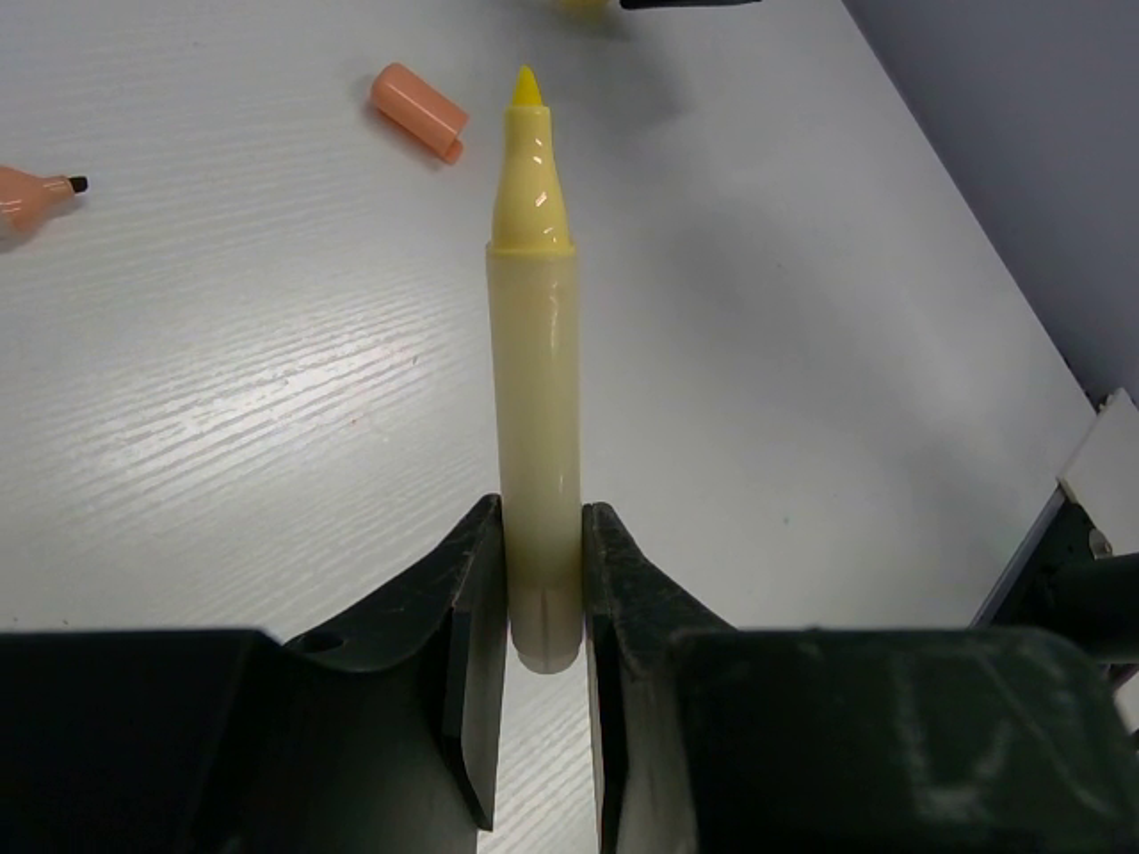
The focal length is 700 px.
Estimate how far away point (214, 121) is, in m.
0.264
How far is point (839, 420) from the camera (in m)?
0.400
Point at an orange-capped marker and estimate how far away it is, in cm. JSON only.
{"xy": [29, 196], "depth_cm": 21.3}
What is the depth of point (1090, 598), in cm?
41.1
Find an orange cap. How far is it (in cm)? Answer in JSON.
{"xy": [404, 98], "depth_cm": 29.4}
